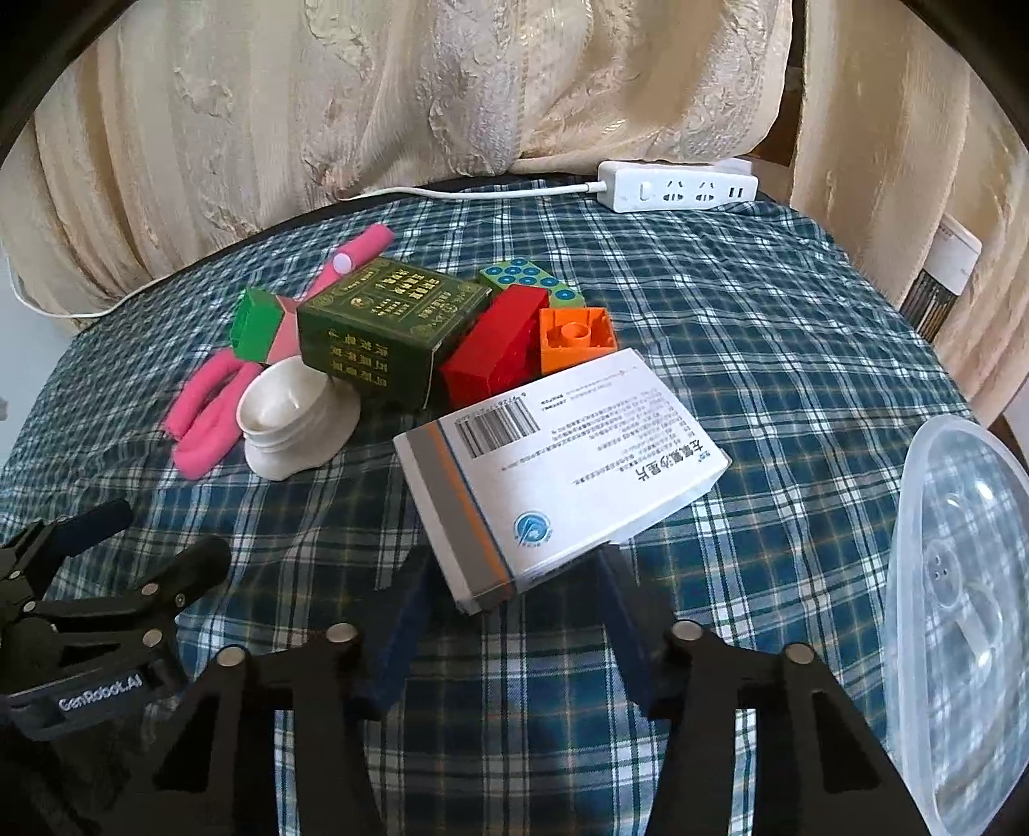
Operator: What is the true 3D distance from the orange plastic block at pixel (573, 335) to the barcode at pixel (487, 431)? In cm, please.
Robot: 6.3
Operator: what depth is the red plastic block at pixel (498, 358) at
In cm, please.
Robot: 14.4
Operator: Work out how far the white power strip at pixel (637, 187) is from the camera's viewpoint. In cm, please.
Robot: 27.9
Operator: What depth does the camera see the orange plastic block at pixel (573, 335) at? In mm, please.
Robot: 165
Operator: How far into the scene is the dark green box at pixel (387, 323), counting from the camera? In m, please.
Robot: 0.142
